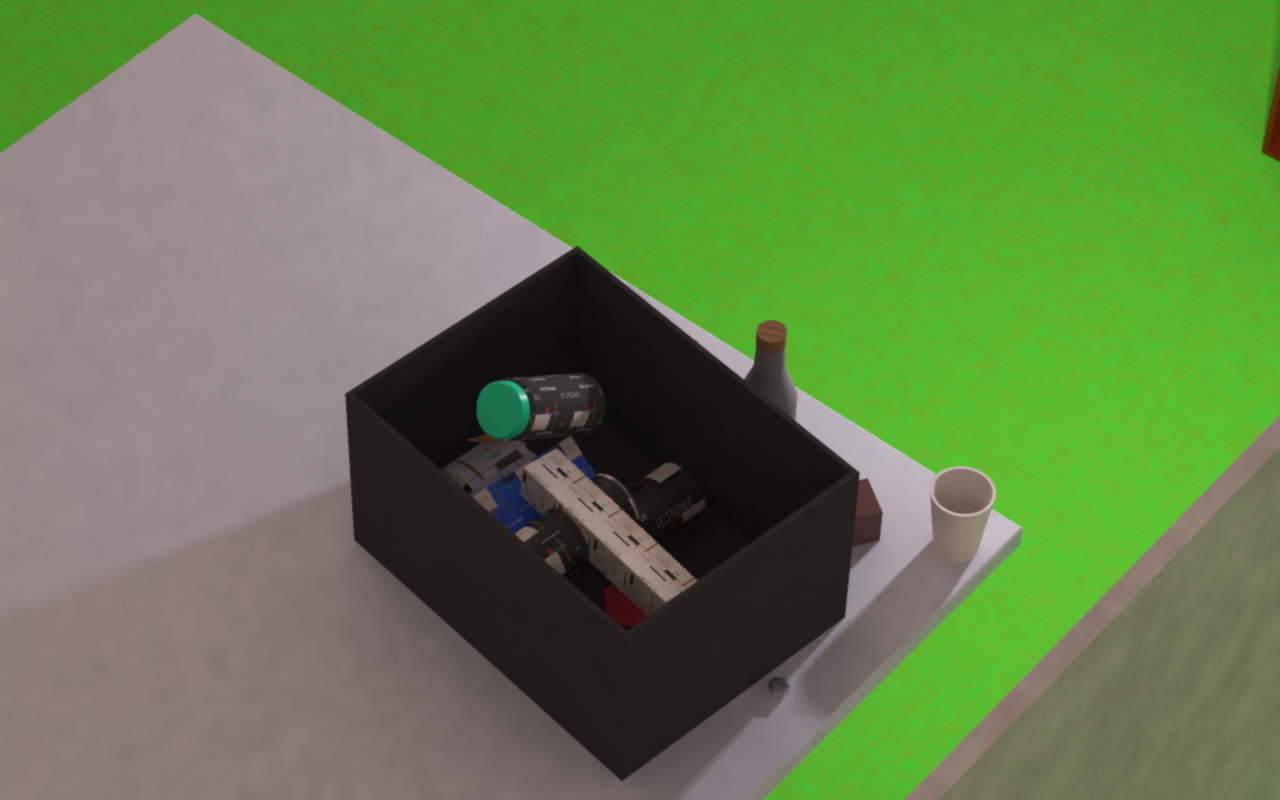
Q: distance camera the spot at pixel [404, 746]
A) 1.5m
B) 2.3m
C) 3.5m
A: C
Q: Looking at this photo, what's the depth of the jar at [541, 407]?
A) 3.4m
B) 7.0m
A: A
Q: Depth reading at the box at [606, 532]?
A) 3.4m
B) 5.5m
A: A
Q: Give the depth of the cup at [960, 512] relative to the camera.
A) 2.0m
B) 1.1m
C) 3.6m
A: C
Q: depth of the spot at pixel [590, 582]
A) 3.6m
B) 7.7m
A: A
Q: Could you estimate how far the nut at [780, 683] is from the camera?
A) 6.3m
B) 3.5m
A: B
